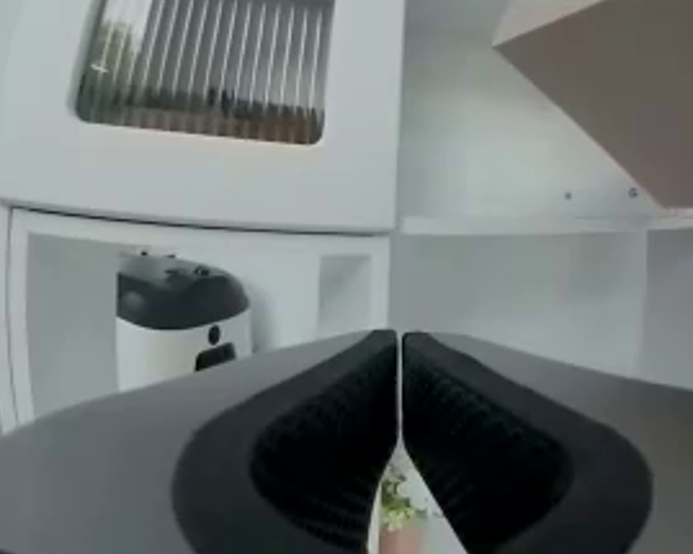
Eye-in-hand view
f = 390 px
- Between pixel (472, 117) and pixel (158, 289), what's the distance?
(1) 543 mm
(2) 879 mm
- 2
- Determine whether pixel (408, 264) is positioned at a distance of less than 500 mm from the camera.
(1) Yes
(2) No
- 2
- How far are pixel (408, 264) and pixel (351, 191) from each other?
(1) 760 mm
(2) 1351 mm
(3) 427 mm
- 3
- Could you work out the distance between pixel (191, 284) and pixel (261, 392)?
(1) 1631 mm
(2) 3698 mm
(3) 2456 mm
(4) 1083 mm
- 4
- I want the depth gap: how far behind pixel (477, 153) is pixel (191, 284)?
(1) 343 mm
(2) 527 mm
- 2
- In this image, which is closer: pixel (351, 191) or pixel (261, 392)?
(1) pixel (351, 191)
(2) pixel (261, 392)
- 2
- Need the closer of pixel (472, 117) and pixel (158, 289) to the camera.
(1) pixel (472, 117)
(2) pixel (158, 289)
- 1
